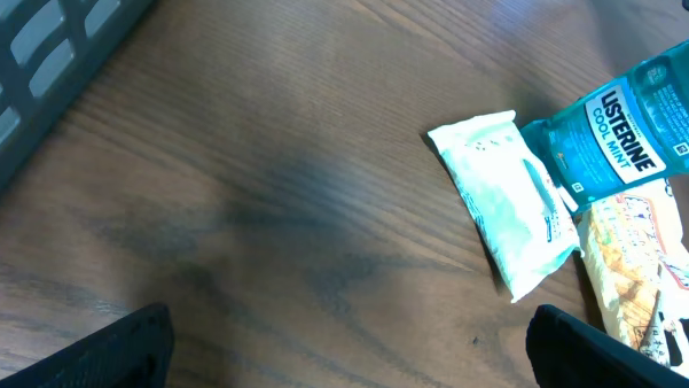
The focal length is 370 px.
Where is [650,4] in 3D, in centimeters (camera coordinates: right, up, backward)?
(41.7, 25.8, -49.8)

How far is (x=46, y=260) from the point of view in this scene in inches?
6.31

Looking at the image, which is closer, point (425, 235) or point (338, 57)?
point (425, 235)

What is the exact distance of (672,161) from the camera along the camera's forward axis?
211 mm

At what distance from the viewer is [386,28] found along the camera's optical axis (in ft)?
0.95

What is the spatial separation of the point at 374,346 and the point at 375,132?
5.27 inches

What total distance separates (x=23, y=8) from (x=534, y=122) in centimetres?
30.8

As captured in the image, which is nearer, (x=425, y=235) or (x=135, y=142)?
(x=135, y=142)

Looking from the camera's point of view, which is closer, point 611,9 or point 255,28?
point 255,28

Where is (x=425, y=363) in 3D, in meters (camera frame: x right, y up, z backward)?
(0.047, -0.097, -0.212)

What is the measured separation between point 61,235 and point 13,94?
6.4cm

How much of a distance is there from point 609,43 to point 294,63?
0.39 m

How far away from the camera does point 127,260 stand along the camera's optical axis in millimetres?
172

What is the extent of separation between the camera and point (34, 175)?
0.17 meters

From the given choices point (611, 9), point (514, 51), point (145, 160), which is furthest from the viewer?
point (611, 9)

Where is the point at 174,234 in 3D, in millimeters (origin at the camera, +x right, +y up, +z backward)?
(-84, -20, -184)

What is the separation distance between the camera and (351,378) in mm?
194

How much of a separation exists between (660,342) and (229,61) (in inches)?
13.00

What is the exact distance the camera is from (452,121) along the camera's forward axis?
28.3 cm

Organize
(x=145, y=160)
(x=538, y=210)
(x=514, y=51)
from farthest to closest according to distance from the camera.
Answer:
(x=514, y=51) > (x=538, y=210) > (x=145, y=160)

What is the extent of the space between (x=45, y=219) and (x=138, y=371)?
122 millimetres

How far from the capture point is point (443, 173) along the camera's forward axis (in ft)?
0.86

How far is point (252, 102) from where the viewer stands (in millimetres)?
224
